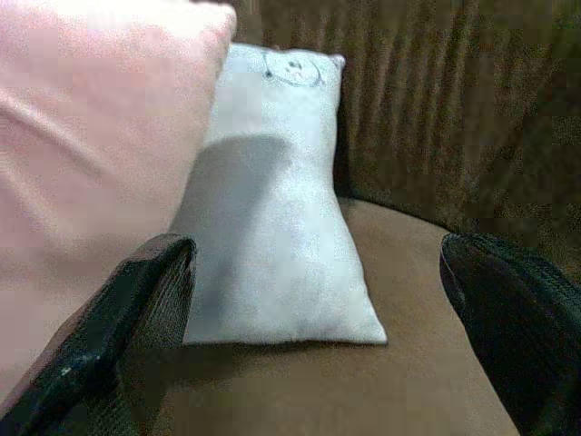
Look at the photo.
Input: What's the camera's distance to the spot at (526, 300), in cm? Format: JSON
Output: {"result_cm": 7.0}
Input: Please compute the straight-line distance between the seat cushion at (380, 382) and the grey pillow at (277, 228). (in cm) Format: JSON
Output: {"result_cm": 19.2}
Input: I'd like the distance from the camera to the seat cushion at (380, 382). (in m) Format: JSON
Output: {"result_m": 0.377}
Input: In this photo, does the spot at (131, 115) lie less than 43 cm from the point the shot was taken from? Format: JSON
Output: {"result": true}
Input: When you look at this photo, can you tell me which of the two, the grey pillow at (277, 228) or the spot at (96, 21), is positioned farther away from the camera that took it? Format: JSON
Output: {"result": "grey pillow at (277, 228)"}
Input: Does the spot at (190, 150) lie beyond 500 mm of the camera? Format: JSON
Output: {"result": false}
